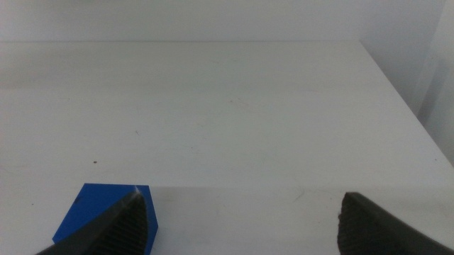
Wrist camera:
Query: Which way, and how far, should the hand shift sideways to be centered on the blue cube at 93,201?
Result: left: 10.7 cm
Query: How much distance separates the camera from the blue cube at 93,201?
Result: 24.2 cm
